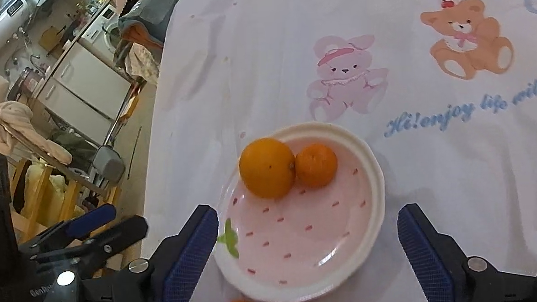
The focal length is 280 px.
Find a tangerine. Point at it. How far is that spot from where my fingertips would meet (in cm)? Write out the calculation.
Where the fingertips would meet: at (310, 212), depth ≈ 12.9 cm
Tangerine: at (266, 165), depth ≈ 27.9 cm
Forward = object depth - fingertip depth = 27.9 - 12.9 = 15.0 cm
Right of the fingertips ≈ -4.2 cm
Down from the fingertips ≈ -0.6 cm
Total distance = √(forward² + right² + down²) = √(15.0² + (-4.2)² + (-0.6)²) = 15.6 cm
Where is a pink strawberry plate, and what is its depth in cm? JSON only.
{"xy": [289, 250], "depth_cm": 27.1}
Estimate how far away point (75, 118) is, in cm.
177.0
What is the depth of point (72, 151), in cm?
164.0
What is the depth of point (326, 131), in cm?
30.7
